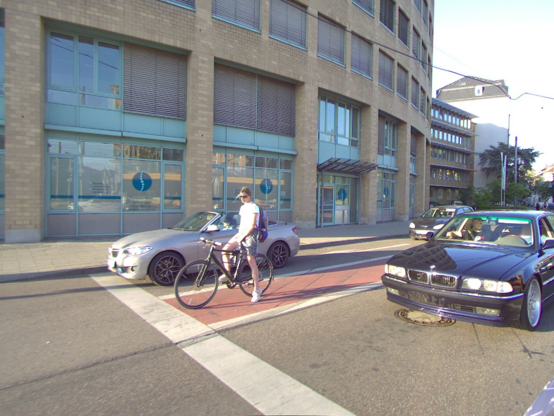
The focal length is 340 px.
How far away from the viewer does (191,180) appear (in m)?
13.3

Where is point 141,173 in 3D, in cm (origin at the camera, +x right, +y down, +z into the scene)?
(-506, -123, 1309)

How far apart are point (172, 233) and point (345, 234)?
9.40 m

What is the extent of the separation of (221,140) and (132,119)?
3.41m

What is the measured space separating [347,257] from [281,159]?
9.50 metres

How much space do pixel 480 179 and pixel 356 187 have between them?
54760mm

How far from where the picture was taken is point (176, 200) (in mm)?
13807

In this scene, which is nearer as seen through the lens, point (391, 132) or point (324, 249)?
point (324, 249)

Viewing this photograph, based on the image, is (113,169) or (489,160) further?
(489,160)

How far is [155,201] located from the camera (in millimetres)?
13418

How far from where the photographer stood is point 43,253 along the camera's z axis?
29.9 feet

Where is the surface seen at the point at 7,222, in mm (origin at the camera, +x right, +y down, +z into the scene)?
(-8151, 404, 10737)

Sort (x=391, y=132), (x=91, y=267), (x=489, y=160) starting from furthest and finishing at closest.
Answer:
(x=489, y=160)
(x=391, y=132)
(x=91, y=267)

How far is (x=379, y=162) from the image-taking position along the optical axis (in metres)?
21.7

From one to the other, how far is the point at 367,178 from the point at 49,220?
1549cm

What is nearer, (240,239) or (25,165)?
(240,239)

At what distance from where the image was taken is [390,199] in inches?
935

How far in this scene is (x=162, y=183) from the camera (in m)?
13.5

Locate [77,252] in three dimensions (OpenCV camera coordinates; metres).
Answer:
(-5.31, 1.13, 9.41)

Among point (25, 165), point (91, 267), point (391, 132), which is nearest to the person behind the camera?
point (91, 267)

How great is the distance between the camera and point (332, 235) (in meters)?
14.1

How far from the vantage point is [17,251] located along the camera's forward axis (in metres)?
9.32

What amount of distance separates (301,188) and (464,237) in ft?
37.6
